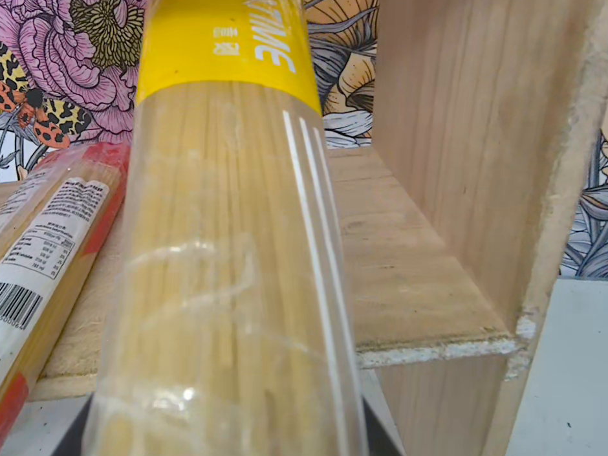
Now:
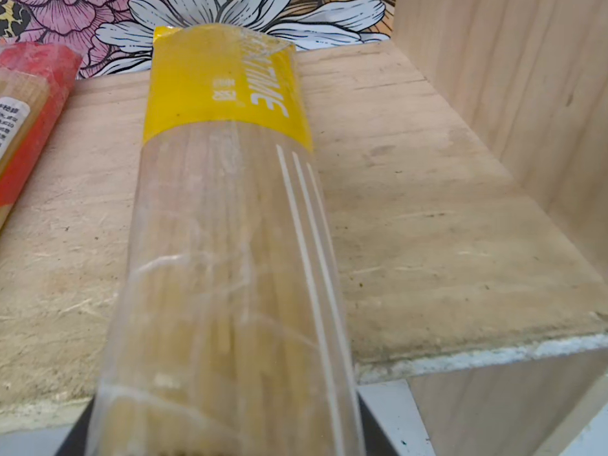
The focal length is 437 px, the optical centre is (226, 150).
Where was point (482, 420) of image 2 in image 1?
[448, 449]
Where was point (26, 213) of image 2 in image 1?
[106, 259]
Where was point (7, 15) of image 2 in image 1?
[72, 118]
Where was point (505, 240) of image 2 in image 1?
[432, 283]
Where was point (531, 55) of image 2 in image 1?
[445, 161]
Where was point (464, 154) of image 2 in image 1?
[413, 228]
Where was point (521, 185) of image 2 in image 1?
[449, 249]
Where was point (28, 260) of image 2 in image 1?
[110, 289]
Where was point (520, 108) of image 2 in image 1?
[443, 195]
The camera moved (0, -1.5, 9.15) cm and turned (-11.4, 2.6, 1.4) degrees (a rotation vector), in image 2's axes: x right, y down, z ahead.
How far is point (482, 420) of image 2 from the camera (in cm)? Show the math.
Same point in image 1: (448, 449)
Lens distortion: small, but non-square pixels can throw off triangulation
Estimated depth ≈ 23.2 cm
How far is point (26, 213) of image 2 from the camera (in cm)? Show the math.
Same point in image 1: (106, 259)
Lens distortion: small, but non-square pixels can throw off triangulation
Estimated depth ≈ 19.7 cm
